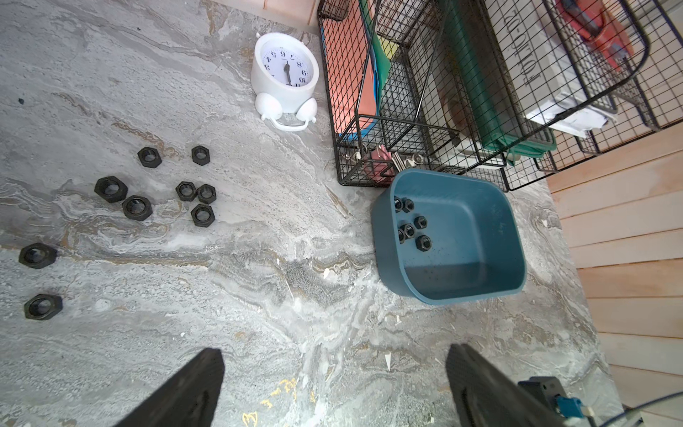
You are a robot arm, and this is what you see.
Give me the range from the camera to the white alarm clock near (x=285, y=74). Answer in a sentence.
It's 12.6 in away.
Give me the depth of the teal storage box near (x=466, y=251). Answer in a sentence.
It's 15.9 in away.
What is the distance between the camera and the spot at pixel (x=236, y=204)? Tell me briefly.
About 10.9 in.
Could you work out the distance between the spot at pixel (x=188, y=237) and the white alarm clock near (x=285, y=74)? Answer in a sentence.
I get 9.0 in.
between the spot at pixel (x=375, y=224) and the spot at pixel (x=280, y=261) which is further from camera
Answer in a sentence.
It's the spot at pixel (x=375, y=224).
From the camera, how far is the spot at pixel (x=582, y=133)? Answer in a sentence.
The depth is 14.0 in.
